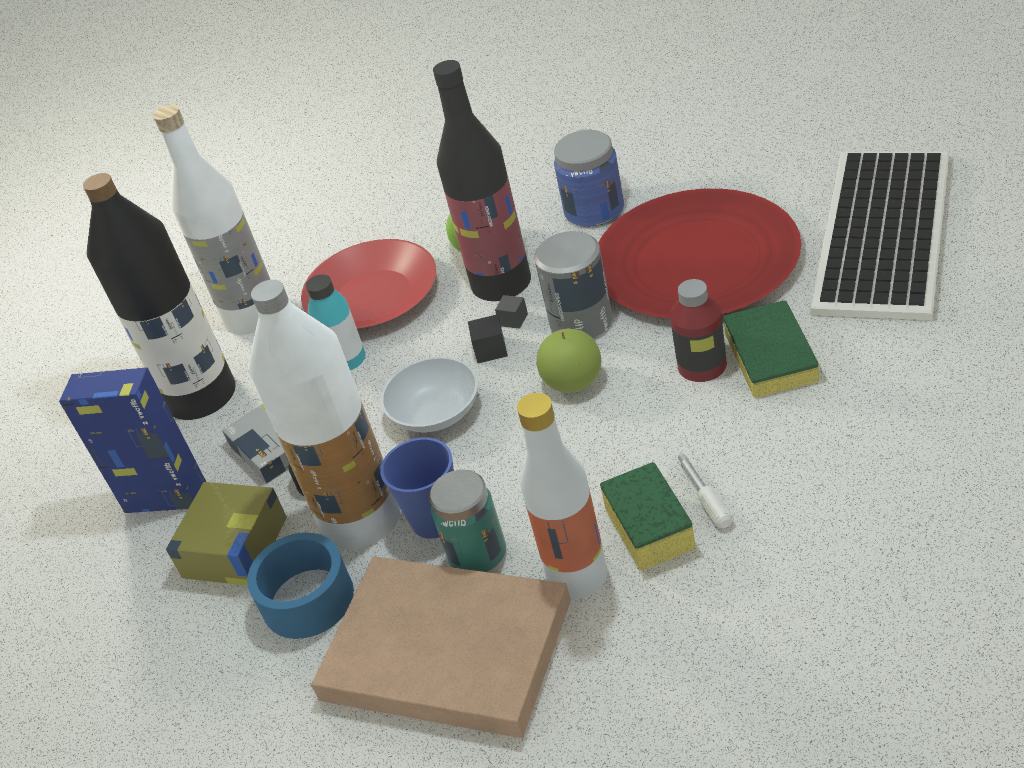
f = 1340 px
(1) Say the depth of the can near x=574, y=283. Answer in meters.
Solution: 1.47 meters
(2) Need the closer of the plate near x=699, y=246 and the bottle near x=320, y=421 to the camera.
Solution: the bottle
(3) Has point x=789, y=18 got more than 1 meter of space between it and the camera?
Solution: yep
